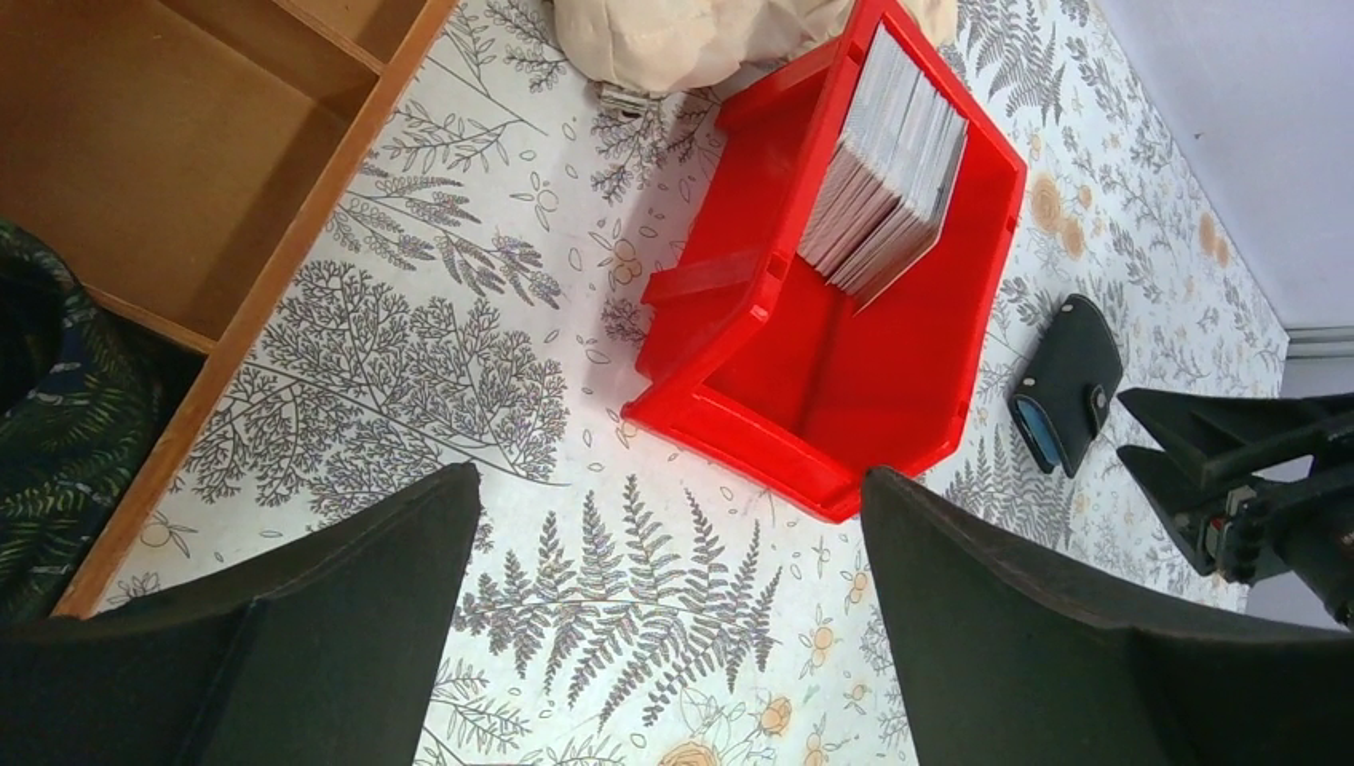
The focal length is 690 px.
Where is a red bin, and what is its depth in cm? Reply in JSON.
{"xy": [805, 390], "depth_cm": 33.3}
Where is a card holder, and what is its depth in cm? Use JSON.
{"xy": [1073, 371], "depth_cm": 44.9}
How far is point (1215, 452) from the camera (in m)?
0.358
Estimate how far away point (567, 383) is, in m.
0.264
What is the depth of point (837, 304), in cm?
34.3
